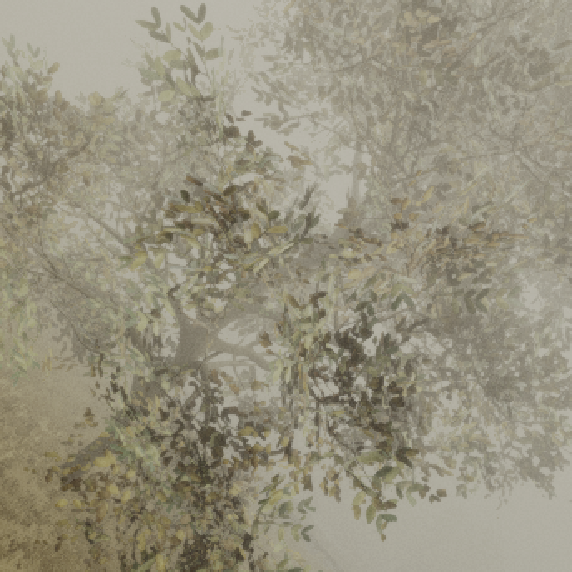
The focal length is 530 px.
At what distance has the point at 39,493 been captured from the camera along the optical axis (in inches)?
395

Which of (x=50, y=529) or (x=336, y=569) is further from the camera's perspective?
(x=336, y=569)

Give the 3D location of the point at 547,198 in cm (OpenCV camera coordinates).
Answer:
(370, -120, 732)

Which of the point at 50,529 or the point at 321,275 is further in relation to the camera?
the point at 50,529

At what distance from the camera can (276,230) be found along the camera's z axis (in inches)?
180

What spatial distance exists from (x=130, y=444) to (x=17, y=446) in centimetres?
392

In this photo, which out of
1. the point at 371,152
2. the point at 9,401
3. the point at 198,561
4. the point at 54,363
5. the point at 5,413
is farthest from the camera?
the point at 54,363

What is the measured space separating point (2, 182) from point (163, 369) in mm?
3829

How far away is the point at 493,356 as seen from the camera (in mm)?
8741

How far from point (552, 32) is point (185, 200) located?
8.30 m

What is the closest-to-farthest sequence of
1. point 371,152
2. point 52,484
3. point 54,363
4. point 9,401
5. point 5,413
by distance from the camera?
point 371,152, point 52,484, point 5,413, point 9,401, point 54,363

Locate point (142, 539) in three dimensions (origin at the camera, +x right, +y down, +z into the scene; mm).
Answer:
(-1868, 3360, 6931)

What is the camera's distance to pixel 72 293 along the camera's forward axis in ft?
40.7

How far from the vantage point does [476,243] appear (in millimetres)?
5458

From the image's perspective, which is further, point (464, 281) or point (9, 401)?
point (9, 401)

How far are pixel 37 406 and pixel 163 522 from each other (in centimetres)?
796

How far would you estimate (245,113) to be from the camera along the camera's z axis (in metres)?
5.00

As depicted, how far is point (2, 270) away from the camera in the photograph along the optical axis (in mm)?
7938

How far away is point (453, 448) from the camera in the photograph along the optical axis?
1023 cm

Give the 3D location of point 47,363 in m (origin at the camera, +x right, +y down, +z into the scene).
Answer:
(-3.51, 1.18, 8.12)

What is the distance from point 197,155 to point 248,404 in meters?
8.76

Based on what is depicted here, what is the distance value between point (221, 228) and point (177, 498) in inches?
197

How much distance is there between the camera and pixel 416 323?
22.2 feet
